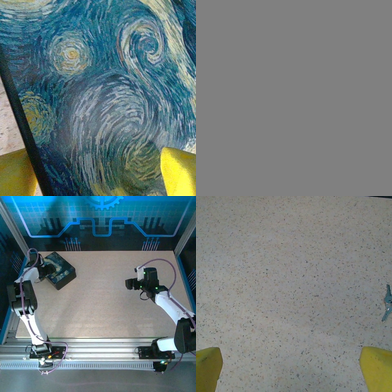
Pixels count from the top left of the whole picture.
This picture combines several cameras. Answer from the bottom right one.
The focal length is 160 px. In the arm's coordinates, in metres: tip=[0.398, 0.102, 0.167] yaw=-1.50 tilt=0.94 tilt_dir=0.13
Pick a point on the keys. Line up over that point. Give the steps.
Keys: at (390, 303)
Going straight down, the gripper lands at: (299, 369)
Error right in the image ~ 0.149 m
Error up in the image ~ 0.093 m
Image right, in the arm's axes = (cos(yaw), sin(yaw)) = (cos(-1.50), sin(-1.50)) = (0.071, -0.997)
Image up, in the arm's axes = (-sin(yaw), cos(yaw)) = (0.997, 0.071)
Move = error right * image right + error up * image up = 0.149 * (0.071, -0.997) + 0.093 * (0.997, 0.071) = (0.103, -0.142) m
Goal = tip + move = (0.398, 0.102) + (0.103, -0.142) = (0.501, -0.040) m
Distance to move = sqrt(0.103**2 + (-0.142)**2) = 0.175 m
Lined up to begin with (within 0.02 m)? 0.175 >= 0.02, so no
